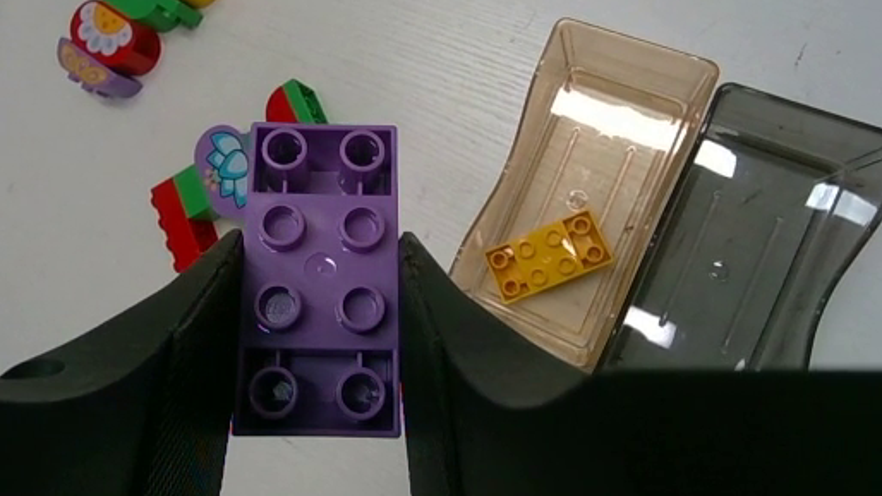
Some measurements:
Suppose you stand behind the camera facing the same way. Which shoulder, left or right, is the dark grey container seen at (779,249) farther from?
left
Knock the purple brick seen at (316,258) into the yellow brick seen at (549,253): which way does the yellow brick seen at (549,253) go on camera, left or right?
right
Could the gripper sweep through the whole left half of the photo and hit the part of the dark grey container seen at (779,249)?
no
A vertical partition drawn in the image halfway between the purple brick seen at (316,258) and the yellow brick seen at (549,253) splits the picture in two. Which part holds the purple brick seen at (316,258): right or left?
left
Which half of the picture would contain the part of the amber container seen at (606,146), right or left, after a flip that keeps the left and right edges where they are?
right
